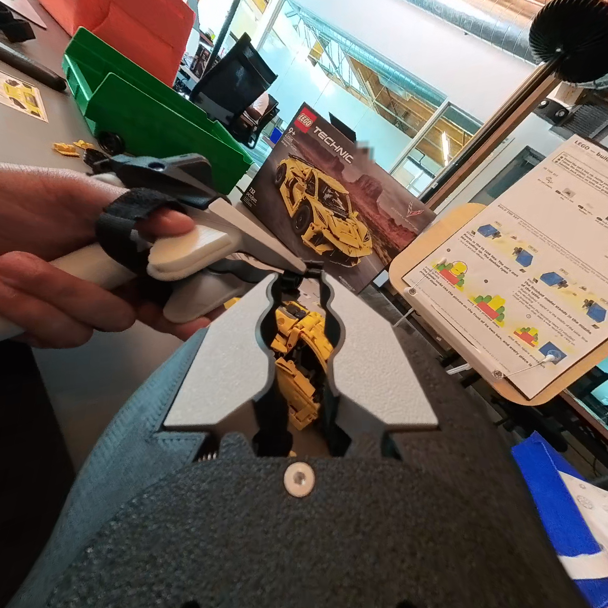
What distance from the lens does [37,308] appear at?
119 millimetres

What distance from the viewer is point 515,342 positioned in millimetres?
434

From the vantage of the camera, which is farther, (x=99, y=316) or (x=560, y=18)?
(x=560, y=18)

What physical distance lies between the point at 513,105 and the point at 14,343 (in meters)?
1.898

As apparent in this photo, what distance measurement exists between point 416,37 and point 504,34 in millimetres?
1551

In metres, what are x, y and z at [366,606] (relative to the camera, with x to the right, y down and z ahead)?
(0.009, 0.043, 0.036)

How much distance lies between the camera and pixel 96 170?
165 mm

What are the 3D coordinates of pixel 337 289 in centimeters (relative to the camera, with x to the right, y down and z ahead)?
(1.5, -0.7, 11.8)

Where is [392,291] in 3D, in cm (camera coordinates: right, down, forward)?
(143.4, -20.3, 413.3)

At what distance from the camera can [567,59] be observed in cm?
116.4

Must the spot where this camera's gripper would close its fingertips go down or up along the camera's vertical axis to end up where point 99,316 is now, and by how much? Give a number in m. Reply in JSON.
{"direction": "down", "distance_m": 0.022}

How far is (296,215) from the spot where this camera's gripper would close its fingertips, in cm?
49.2

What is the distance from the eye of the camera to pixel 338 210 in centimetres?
56.7

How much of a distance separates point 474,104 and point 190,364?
448.6 cm

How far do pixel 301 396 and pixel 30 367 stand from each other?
0.633 feet

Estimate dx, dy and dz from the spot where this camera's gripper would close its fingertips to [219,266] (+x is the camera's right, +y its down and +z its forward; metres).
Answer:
(-0.056, -0.010, 0.019)

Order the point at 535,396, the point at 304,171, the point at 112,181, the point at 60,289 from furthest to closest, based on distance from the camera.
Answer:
the point at 304,171, the point at 535,396, the point at 112,181, the point at 60,289

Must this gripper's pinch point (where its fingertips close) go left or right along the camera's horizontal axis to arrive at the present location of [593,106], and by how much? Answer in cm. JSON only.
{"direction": "right", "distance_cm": 300.2}

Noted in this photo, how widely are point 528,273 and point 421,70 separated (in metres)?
4.420

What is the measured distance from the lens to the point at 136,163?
144mm

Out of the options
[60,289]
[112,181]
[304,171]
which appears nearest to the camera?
[60,289]

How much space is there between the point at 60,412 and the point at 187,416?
15.2 cm

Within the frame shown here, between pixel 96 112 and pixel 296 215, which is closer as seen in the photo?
pixel 96 112

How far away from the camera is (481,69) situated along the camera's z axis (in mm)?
3076

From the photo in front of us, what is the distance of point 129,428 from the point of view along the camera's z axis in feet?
0.204

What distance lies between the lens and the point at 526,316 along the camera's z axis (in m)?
0.439

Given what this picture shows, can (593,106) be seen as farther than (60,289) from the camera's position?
Yes
